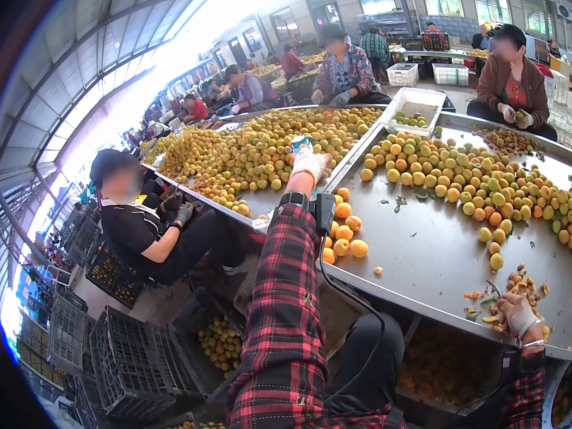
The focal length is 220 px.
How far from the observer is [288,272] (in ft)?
0.888

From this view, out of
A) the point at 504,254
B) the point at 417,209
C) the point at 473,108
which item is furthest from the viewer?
the point at 473,108

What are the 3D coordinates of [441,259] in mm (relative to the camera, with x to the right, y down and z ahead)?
(437, 129, 503)

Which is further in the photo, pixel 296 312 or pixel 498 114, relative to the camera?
pixel 498 114

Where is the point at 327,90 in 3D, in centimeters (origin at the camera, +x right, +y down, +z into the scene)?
(32.5, -109.0, 169.0)

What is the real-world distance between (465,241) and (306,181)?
0.537 metres

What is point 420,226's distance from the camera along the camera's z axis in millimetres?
608

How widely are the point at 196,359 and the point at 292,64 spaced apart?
5.045 metres

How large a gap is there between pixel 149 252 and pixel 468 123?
1793 mm

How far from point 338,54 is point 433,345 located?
191.9cm

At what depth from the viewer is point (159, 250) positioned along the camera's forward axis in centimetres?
89.8

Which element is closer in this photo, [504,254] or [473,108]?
[504,254]

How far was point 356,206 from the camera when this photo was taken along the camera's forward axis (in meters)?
0.783

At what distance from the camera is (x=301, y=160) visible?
0.440 meters

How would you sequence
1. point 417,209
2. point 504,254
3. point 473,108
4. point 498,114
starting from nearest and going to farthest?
1. point 504,254
2. point 417,209
3. point 498,114
4. point 473,108

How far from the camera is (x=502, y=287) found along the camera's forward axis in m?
0.351

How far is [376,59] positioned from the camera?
2.921 metres

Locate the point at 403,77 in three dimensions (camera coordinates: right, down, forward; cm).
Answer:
(180.7, -229.2, 270.8)

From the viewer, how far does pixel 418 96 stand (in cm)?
99.4

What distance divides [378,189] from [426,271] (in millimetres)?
390

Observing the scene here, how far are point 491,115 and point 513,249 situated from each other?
3.189 feet

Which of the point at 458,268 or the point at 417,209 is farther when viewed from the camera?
the point at 417,209

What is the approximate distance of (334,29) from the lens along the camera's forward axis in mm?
1092
